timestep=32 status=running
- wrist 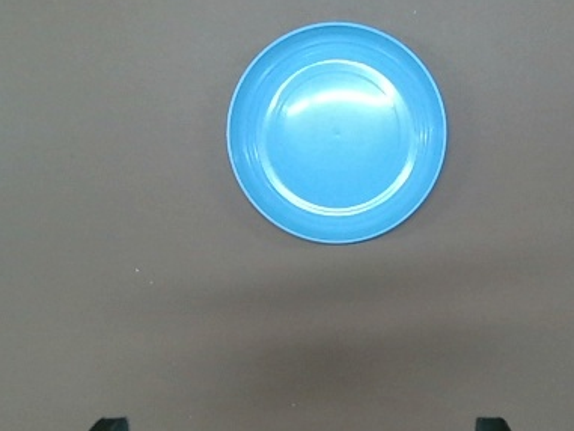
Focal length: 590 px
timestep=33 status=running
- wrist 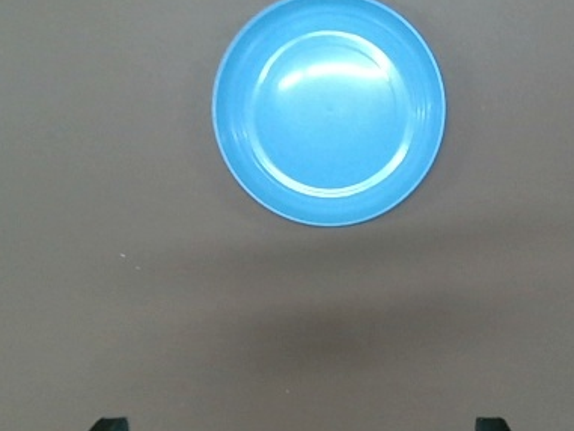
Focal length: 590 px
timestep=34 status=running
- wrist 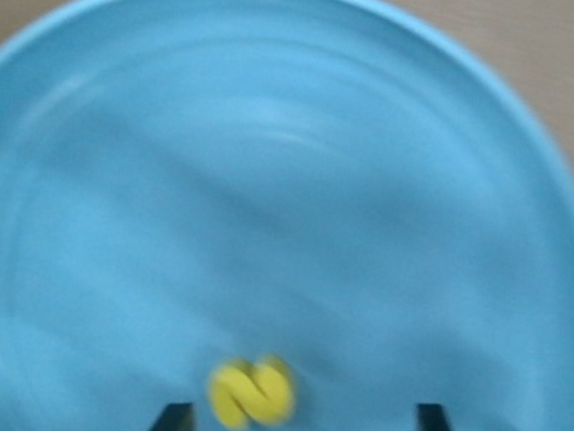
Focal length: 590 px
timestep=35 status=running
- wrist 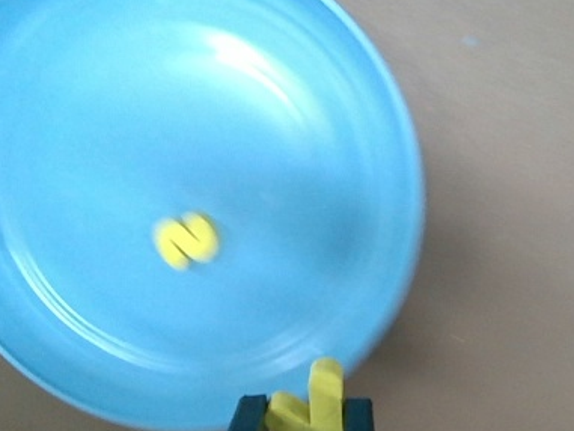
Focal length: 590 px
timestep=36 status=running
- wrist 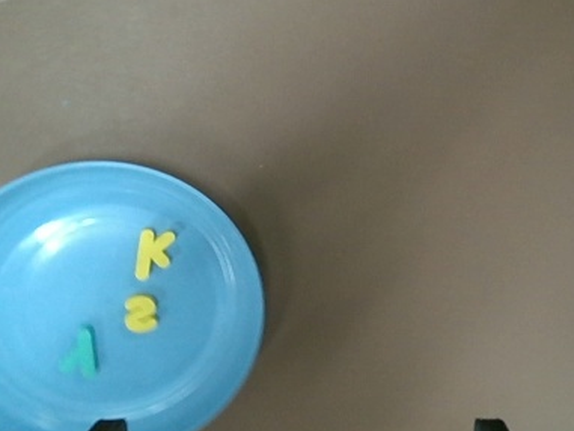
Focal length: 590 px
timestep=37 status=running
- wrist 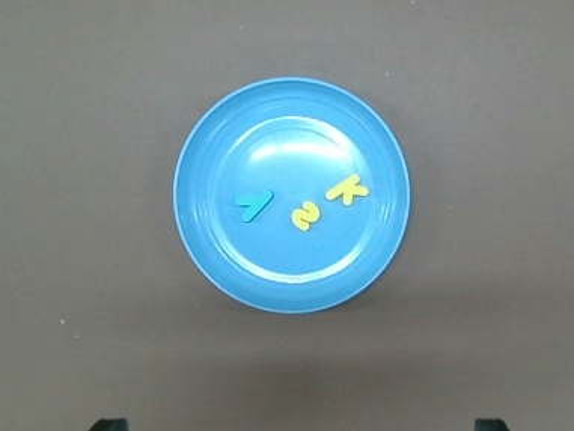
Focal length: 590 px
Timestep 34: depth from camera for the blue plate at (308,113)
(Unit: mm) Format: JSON {"result_mm": 160}
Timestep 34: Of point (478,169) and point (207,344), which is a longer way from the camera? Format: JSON {"result": "point (207,344)"}
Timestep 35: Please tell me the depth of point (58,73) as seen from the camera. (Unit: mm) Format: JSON {"result_mm": 241}
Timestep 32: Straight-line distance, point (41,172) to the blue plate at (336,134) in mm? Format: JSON {"result_mm": 285}
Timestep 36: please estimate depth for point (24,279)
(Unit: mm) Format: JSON {"result_mm": 382}
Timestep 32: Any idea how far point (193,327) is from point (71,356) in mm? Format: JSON {"result_mm": 127}
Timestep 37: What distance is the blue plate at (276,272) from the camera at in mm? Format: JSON {"result_mm": 508}
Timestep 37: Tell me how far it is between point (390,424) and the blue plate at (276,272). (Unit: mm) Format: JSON {"result_mm": 172}
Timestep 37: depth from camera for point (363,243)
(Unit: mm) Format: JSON {"result_mm": 499}
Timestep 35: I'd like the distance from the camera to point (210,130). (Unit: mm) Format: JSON {"result_mm": 241}
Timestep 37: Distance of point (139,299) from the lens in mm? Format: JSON {"result_mm": 528}
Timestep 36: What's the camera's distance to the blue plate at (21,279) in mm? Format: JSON {"result_mm": 382}
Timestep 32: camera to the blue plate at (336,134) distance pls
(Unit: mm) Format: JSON {"result_mm": 538}
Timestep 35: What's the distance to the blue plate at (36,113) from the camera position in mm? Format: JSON {"result_mm": 245}
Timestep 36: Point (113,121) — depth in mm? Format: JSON {"result_mm": 381}
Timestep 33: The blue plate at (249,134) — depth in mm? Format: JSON {"result_mm": 514}
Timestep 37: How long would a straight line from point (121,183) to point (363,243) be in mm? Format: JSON {"result_mm": 218}
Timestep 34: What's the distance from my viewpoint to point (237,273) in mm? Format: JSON {"result_mm": 174}
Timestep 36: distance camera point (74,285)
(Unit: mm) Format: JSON {"result_mm": 388}
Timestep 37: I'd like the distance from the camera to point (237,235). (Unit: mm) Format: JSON {"result_mm": 509}
